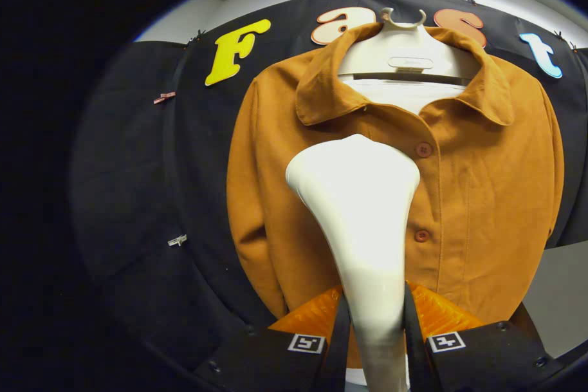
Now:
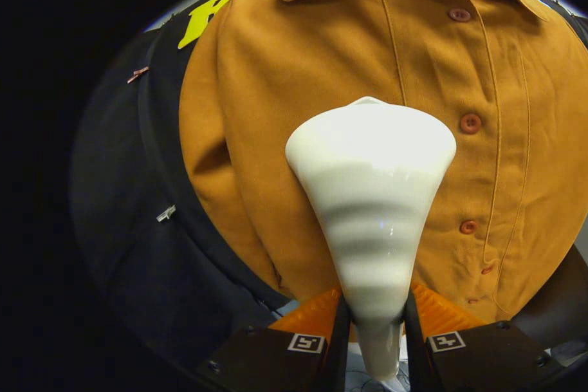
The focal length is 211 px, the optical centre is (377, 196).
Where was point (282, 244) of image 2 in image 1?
[295, 293]
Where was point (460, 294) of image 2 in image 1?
hidden
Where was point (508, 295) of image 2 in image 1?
hidden
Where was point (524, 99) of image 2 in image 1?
[464, 211]
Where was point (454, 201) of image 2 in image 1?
[408, 277]
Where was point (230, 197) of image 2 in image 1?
[264, 259]
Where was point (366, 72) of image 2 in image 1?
hidden
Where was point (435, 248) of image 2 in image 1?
hidden
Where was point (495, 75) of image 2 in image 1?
[440, 198]
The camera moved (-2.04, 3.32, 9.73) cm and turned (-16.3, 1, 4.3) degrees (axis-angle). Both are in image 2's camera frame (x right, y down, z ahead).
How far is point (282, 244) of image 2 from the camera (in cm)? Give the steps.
Match in image 1: (295, 293)
Lens distortion: too large to triangulate
Depth by eye ≈ 15.6 cm
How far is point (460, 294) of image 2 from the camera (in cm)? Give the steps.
Match in image 1: hidden, so can't triangulate
Depth by eye ≈ 20.9 cm
